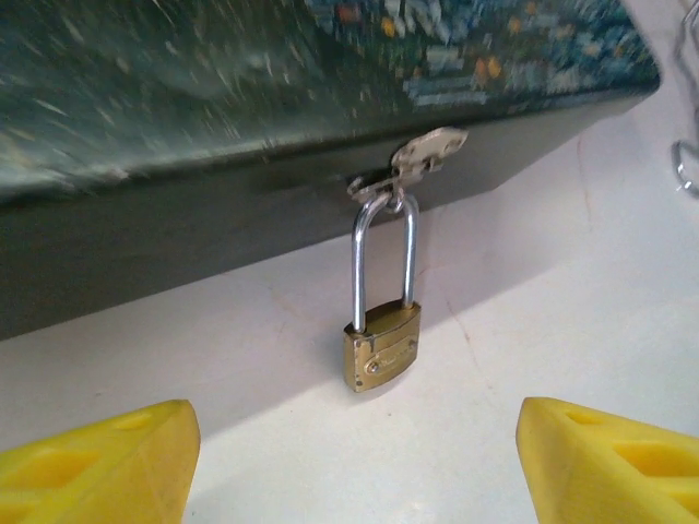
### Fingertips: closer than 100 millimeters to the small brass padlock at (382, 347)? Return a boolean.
True

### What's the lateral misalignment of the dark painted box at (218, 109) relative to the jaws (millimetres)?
left 25

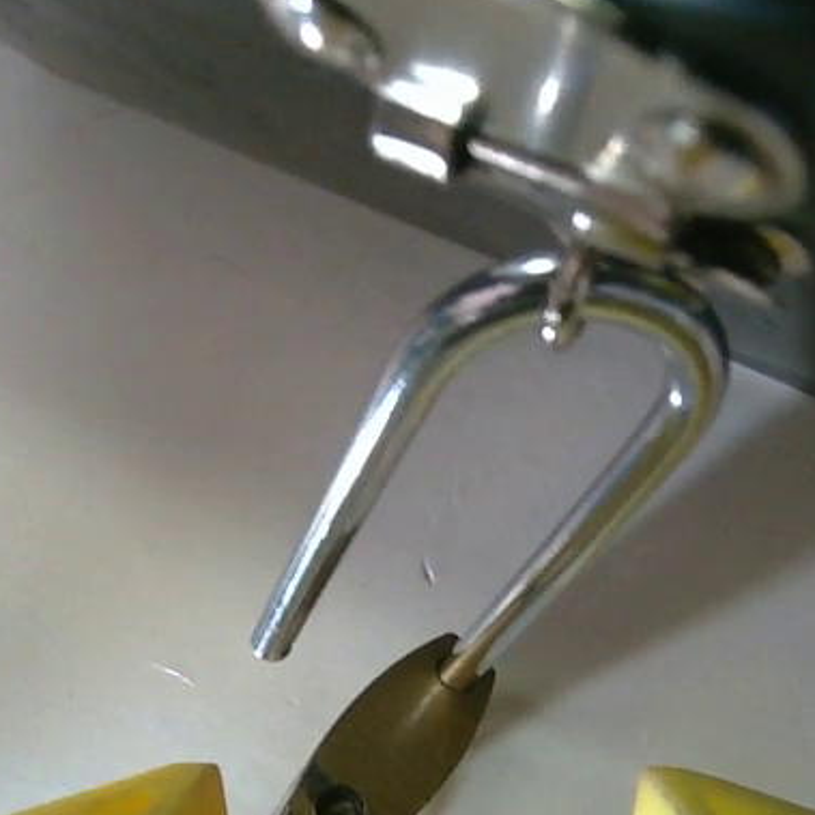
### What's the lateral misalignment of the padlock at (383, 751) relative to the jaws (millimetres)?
left 5

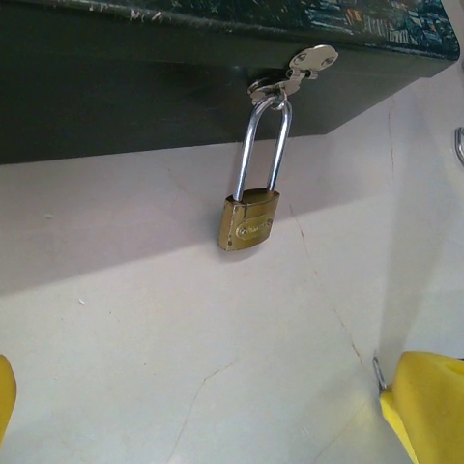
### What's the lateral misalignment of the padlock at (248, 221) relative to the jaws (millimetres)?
right 22

